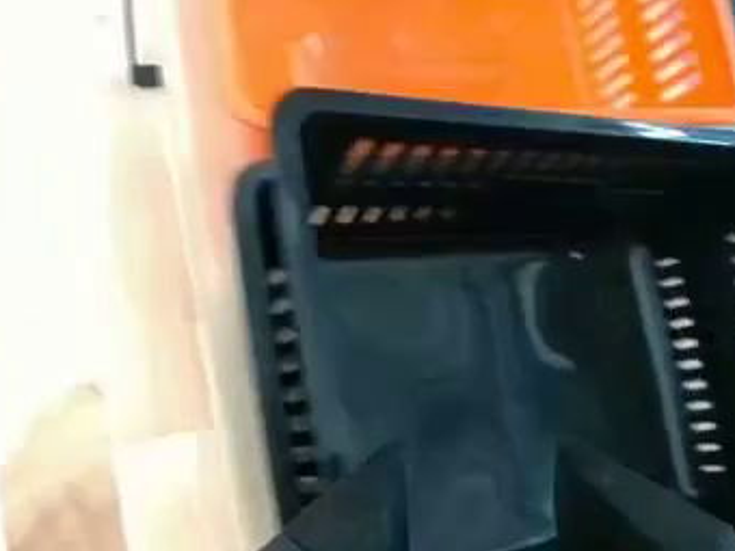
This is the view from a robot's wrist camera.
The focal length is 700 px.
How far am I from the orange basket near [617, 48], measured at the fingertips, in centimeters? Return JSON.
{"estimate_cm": 20.0}
